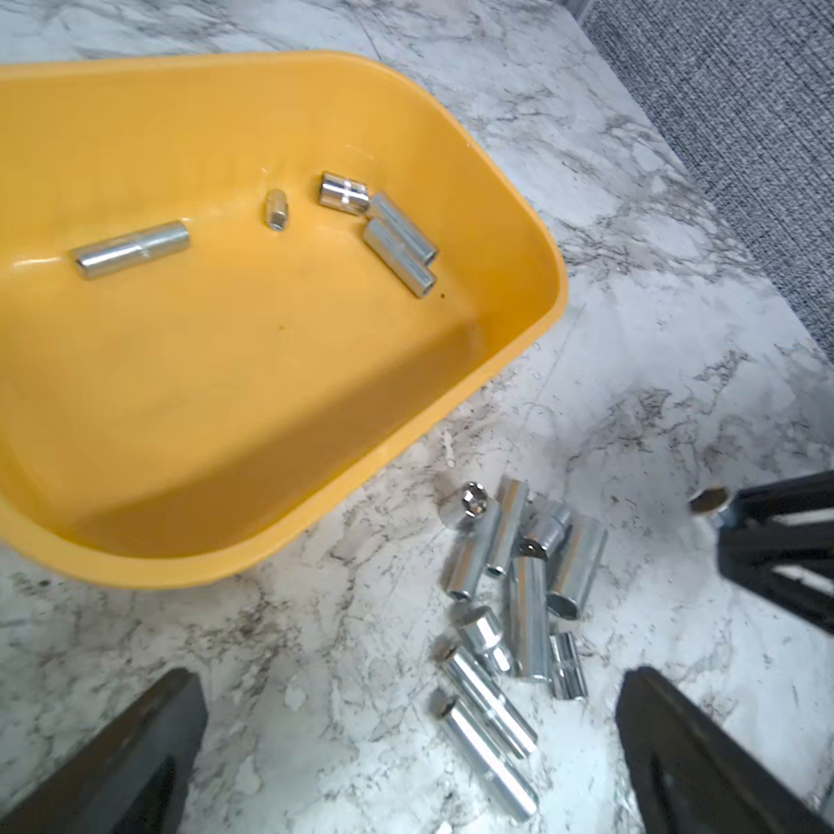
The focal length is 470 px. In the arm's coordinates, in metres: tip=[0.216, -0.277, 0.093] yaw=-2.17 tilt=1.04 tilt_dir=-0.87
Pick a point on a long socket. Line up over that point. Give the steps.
Long socket: pixel (465, 670)
Where the gripper would land: (303, 694)
Error right in the picture ≈ 0.059 m
Error up in the picture ≈ 0.008 m
Picture right, in the arm's axes = (cos(yaw), sin(yaw)) = (cos(-2.17), sin(-2.17)) = (-0.564, -0.826)
Picture up, in the arm's axes = (-sin(yaw), cos(yaw)) = (0.826, -0.564)
Move = error right × picture right + error up × picture up = 0.059 × (-0.564, -0.826) + 0.008 × (0.826, -0.564) = (-0.027, -0.053) m
Target = tip + move = (0.216, -0.277) + (-0.027, -0.053) = (0.189, -0.330) m
Length of the move = √((-0.027)² + (-0.053)²) = 0.059 m
Lined up before moving (within 0.02 m)? 0.059 ≥ 0.02, so no
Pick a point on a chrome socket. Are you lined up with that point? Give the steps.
Chrome socket: pixel (576, 563)
Where the gripper would land: (303, 694)
Error right in the picture ≈ 0.121 m
Error up in the picture ≈ 0.051 m
Picture right, in the arm's axes = (cos(yaw), sin(yaw)) = (cos(-2.17), sin(-2.17)) = (-0.564, -0.826)
Picture up, in the arm's axes = (-sin(yaw), cos(yaw)) = (0.826, -0.564)
Move = error right × picture right + error up × picture up = 0.121 × (-0.564, -0.826) + 0.051 × (0.826, -0.564) = (-0.026, -0.129) m
Target = tip + move = (0.216, -0.277) + (-0.026, -0.129) = (0.190, -0.406) m
Length of the move = √((-0.026)² + (-0.129)²) = 0.132 m
Lined up (within 0.02 m)? 0.132 ≥ 0.02, so no
